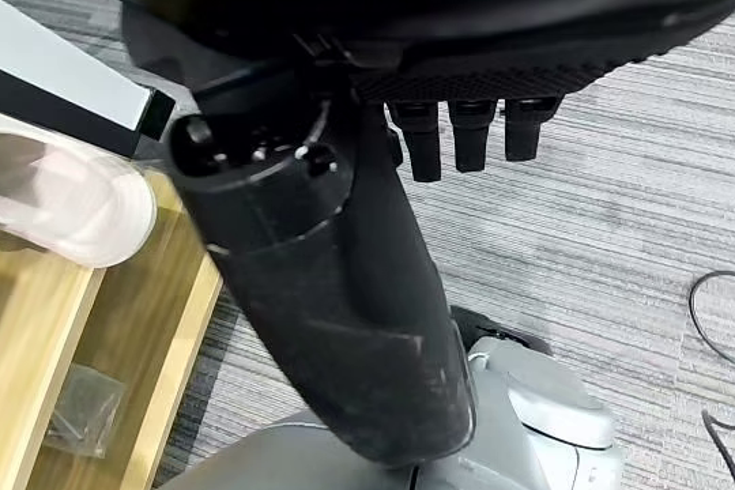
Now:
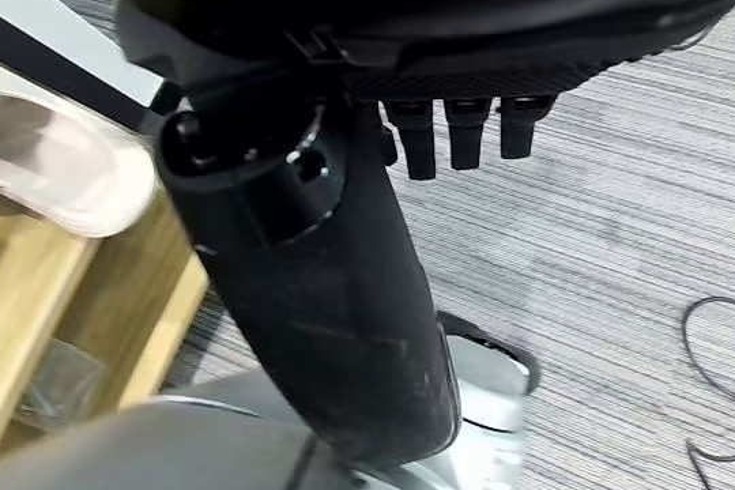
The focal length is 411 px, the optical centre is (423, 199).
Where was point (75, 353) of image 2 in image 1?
[95, 375]
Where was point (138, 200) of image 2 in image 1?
[139, 227]
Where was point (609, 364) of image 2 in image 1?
[618, 344]
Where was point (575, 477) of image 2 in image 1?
hidden
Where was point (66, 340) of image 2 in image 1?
[85, 364]
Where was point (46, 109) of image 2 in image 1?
[38, 142]
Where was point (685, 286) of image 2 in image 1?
[688, 263]
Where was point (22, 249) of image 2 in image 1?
[31, 283]
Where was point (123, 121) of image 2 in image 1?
[115, 149]
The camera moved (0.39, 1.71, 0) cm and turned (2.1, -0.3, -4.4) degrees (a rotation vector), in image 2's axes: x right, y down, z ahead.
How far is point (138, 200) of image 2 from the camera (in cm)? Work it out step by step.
In image 1: (139, 227)
Lens distortion: small
Without the rotation = (139, 227) rotated by (-2.1, 0.3, 4.4) degrees = (140, 220)
Disparity in y = 220 − 200 = 20 px
Pixels from centre = 220 − 199 = 21 px
Depth = (focal length × move down − pixels from centre × move ahead) / disparity = (411 × 1.71 − 21 × 0) / 20 = (702.81 − 0) / 20 = 702.81 / 20 = 35.1 cm
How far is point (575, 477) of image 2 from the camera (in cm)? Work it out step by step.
In image 1: hidden, so can't triangulate
Depth by eye ≈ 50.4 cm
